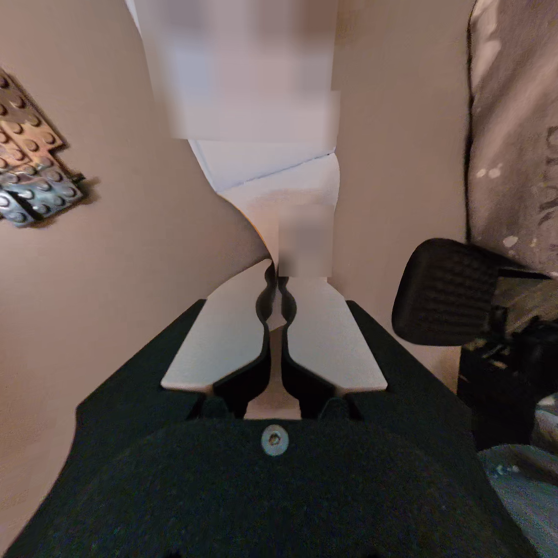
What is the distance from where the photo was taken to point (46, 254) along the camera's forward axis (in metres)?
0.127

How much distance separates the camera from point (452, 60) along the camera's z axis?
8.52 inches

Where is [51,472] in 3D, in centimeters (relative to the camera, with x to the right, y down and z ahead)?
(-14.9, 12.7, 15.4)

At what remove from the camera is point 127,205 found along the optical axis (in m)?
0.137

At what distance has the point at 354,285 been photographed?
0.230m

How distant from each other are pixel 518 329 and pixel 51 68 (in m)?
2.956

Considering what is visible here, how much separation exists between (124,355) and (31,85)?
150 mm

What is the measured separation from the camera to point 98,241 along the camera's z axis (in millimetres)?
136

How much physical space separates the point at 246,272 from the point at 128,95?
11.7 cm

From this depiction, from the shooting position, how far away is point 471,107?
9.50 inches

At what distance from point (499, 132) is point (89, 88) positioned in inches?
12.56

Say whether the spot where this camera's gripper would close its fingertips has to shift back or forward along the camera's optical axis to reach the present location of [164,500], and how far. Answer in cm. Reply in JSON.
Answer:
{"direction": "back", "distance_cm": 10.3}

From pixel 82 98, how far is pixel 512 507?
0.477 meters

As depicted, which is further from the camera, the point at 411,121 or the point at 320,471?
the point at 411,121

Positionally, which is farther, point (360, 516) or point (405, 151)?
point (405, 151)

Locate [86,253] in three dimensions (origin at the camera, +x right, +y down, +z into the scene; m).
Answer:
(-0.110, -0.015, 0.134)

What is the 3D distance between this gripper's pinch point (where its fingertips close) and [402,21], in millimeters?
223

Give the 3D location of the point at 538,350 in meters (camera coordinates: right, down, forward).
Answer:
(1.507, 0.412, 1.358)

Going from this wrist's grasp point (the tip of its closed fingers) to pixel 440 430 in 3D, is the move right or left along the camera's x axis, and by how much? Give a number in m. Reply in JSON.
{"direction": "right", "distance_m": 0.039}

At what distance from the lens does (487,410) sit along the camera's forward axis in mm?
735

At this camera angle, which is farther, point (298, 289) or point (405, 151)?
point (405, 151)

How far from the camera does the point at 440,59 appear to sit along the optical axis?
0.690 feet

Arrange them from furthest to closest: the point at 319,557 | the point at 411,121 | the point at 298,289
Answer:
the point at 411,121
the point at 298,289
the point at 319,557

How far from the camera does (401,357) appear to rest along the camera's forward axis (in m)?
0.073

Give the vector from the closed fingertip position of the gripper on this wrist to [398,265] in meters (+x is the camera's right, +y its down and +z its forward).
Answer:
(0.129, -0.006, 0.107)

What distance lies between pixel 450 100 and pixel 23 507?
1.531 feet

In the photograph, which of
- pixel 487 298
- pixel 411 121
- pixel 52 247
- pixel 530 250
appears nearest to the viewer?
pixel 52 247
